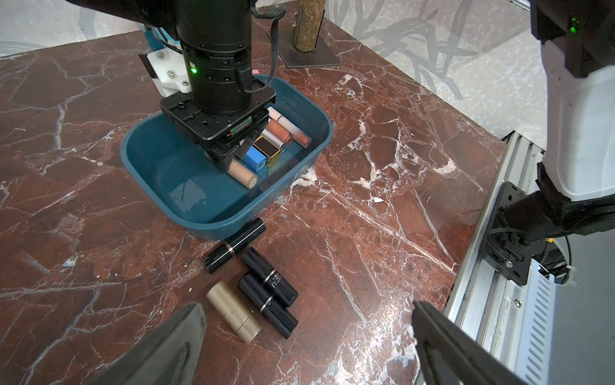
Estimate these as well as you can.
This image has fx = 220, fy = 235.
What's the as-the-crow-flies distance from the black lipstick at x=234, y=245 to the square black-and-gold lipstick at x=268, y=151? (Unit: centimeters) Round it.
14
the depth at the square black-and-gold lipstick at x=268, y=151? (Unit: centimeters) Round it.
32
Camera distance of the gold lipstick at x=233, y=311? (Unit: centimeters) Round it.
22
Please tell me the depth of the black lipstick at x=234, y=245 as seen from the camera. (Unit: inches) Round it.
10
